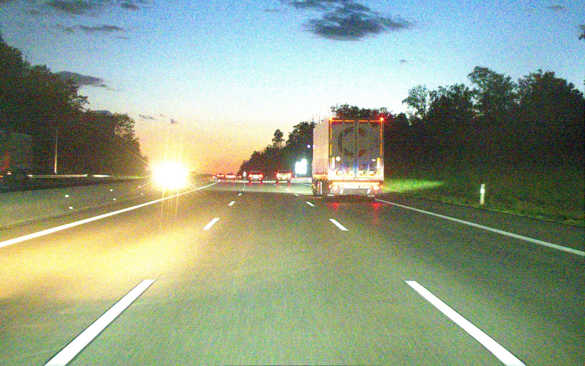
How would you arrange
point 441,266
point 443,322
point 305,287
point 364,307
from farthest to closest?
1. point 441,266
2. point 305,287
3. point 364,307
4. point 443,322

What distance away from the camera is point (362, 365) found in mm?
8204

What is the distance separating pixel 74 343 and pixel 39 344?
12.0 inches

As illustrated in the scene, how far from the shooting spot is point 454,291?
13329mm

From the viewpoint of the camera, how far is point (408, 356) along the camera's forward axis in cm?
864

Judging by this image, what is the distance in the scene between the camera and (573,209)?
37.5 metres

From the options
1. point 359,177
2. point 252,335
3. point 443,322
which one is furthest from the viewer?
point 359,177

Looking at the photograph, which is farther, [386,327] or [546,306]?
[546,306]

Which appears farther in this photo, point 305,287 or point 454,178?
point 454,178

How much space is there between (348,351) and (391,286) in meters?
5.03

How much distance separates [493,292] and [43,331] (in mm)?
6094

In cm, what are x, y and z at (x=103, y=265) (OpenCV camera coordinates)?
(-296, 135, 1656)

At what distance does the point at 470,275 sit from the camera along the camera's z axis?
610 inches

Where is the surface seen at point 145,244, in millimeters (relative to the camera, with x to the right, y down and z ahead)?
(-2915, 1300, 20927)

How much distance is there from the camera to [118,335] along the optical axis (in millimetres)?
9577

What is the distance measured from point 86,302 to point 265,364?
437 centimetres

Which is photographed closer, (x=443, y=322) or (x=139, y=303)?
(x=443, y=322)

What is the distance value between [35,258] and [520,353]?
10.7m

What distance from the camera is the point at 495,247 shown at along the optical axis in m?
21.1

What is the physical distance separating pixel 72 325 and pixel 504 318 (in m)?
4.42

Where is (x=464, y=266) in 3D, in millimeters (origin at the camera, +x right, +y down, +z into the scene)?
(2812, 1405, 16877)

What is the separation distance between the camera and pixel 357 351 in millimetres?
8903

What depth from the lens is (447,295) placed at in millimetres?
12878
